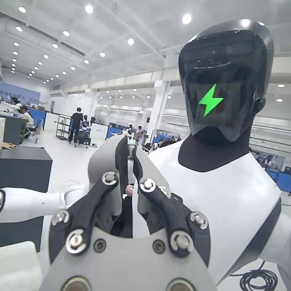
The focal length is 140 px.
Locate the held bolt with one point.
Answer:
[131,150]

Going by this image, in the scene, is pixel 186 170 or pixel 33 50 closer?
pixel 186 170

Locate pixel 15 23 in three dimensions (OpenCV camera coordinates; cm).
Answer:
(-452.5, -432.2, 402.2)

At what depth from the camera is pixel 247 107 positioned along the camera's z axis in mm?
271

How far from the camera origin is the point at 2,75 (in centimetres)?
569.4

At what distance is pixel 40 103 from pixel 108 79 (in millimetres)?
3549

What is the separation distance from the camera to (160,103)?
233.35 inches

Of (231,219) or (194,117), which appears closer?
(231,219)

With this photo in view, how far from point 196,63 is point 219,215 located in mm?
271

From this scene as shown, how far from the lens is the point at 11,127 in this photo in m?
2.707

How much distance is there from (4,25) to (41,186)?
7.139 meters

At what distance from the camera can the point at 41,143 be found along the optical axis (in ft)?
13.879

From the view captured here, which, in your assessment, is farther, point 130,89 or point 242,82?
point 130,89

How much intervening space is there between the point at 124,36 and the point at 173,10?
69.44 inches

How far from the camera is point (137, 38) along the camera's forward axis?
4.495 m

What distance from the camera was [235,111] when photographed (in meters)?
0.276

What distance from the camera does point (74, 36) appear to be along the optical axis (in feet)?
15.108

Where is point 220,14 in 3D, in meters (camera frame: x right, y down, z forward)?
(1.785, -3.090, 3.285)
